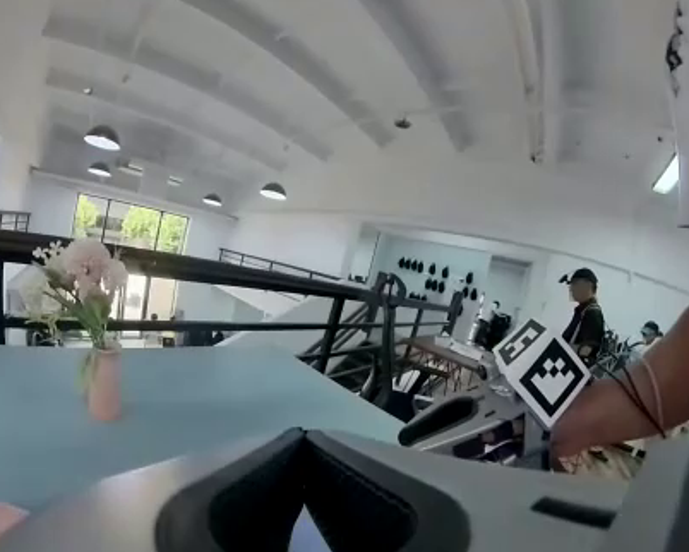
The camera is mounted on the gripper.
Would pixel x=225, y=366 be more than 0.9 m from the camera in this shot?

No.

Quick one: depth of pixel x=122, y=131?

Maybe 4.15 m.

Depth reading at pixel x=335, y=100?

I'd estimate 3.61 m.

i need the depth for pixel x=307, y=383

Maybe 0.69 m.

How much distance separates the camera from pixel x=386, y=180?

The camera is 4.84 m from pixel x=386, y=180.

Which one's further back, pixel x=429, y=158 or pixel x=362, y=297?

That would be pixel x=429, y=158.

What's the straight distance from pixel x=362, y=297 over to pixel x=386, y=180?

3.88 m or so.

